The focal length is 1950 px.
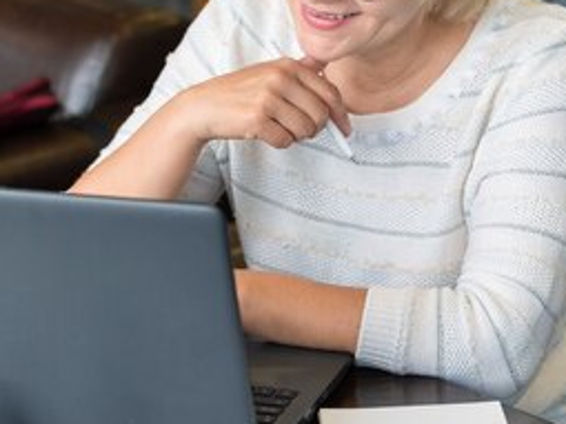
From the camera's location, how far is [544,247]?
1.76 m

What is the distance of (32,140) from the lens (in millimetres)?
2951

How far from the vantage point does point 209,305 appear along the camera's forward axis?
56.1 inches

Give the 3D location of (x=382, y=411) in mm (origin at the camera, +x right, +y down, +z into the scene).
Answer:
(84, 168, 1644)

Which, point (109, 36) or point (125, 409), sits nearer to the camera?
point (125, 409)

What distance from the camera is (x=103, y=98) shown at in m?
3.15

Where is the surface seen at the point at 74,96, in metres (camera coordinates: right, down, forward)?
(-0.34, -0.19, 3.17)

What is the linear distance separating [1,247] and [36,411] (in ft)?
0.53

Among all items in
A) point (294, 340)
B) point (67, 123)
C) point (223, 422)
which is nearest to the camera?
point (223, 422)

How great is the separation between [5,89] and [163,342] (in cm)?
194

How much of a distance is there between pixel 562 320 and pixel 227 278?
1.89ft

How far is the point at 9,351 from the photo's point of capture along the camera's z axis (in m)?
1.50

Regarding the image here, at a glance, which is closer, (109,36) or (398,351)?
(398,351)

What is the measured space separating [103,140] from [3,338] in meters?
1.50

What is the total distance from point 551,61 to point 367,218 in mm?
235

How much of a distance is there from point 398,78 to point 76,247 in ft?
1.93

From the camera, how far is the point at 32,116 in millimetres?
2987

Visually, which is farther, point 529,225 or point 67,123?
point 67,123

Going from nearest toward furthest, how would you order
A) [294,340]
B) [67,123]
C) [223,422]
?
1. [223,422]
2. [294,340]
3. [67,123]

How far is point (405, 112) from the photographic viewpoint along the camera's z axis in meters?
1.90

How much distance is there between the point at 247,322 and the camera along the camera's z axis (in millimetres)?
1746

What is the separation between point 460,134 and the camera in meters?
1.88

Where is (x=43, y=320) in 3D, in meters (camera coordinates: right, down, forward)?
(-0.18, 0.08, 1.47)
